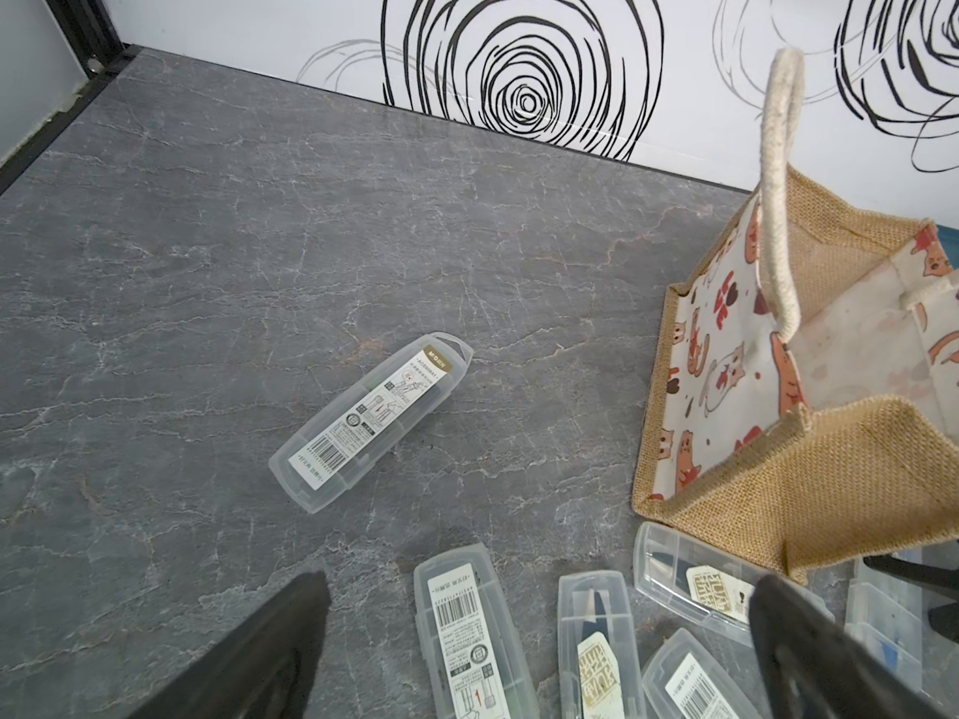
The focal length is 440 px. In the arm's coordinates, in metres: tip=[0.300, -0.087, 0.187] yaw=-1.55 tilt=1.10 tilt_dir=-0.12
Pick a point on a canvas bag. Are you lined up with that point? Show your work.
Canvas bag: pixel (822, 394)
Where the gripper would land, going straight down: (453, 636)
Gap right in the picture ~ 0.270 m
Gap up in the picture ~ 0.153 m
Picture right, in the arm's axes = (cos(yaw), sin(yaw)) = (cos(-1.55), sin(-1.55)) = (0.021, -1.000)
Picture up, in the arm's axes = (-sin(yaw), cos(yaw)) = (1.000, 0.021)
Move = gap right * picture right + gap up * picture up = 0.270 * (0.021, -1.000) + 0.153 * (1.000, 0.021) = (0.159, -0.267) m
Target = tip + move = (0.300, -0.087) + (0.159, -0.267) = (0.459, -0.354) m
Length of the move = sqrt(0.159**2 + (-0.267)**2) = 0.311 m
Lined up (within 0.02 m)? 0.311 >= 0.02, so no
